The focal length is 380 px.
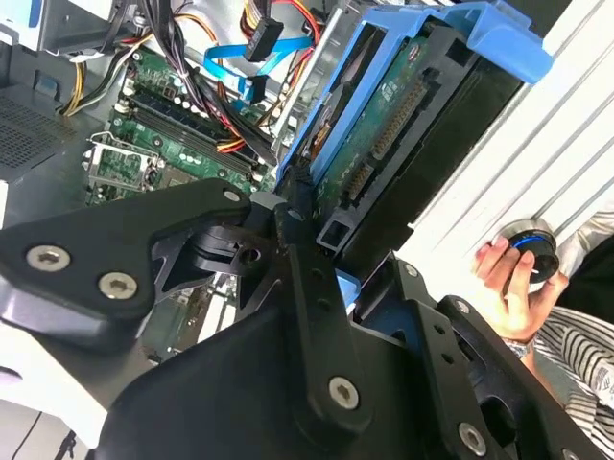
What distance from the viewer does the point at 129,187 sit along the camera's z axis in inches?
16.81

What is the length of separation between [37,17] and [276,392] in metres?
0.258

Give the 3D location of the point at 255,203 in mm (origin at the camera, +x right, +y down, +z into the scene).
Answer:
(-15, -8, 117)

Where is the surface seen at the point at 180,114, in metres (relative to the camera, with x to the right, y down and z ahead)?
(-0.121, -0.111, 0.370)

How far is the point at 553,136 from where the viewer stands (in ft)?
1.341

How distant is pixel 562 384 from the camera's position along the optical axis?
28.54 inches

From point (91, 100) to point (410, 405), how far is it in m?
0.414

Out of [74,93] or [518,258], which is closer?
[74,93]

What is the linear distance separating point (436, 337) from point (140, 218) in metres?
0.072

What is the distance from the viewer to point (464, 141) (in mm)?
112

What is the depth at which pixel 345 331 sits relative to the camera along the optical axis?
0.250ft

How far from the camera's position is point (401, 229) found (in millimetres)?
127

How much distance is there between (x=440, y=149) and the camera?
11.4 centimetres

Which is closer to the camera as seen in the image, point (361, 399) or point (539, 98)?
point (361, 399)

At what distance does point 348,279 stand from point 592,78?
406 mm

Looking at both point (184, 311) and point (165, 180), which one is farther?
point (184, 311)

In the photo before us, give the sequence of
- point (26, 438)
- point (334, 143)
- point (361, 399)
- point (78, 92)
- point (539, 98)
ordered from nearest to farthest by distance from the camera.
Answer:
point (361, 399) → point (334, 143) → point (78, 92) → point (539, 98) → point (26, 438)

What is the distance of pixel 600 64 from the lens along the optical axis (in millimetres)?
371

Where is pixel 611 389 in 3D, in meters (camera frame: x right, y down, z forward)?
(0.518, 0.273, 0.636)

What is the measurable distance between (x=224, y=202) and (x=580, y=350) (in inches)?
32.72

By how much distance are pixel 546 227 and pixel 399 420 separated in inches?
18.80

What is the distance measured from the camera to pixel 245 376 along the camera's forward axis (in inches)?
2.56

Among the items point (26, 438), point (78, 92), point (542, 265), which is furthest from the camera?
point (26, 438)
